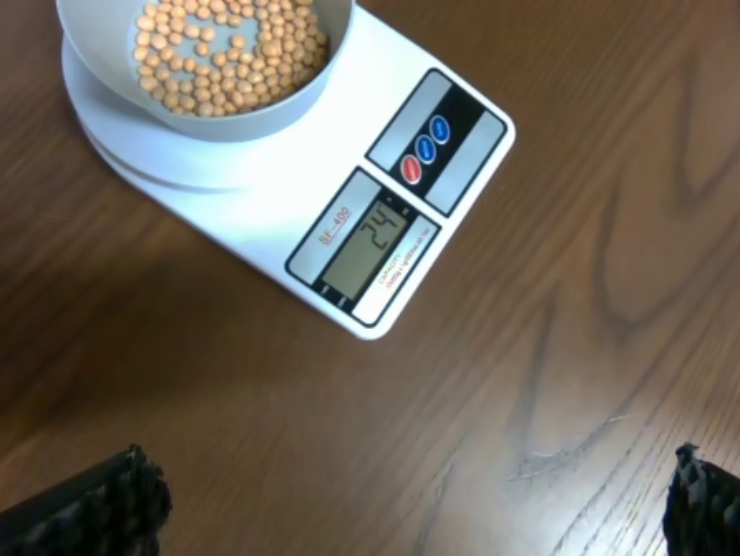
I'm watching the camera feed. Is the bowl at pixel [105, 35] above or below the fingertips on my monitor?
Above
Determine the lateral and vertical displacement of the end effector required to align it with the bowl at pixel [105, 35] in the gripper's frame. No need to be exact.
Left: 5 inches; up: 3 inches
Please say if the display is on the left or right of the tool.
Left
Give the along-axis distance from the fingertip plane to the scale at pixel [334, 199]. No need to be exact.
8 inches
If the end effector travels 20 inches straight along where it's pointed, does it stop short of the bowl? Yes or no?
No
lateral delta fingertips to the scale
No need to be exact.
Left: 2 inches
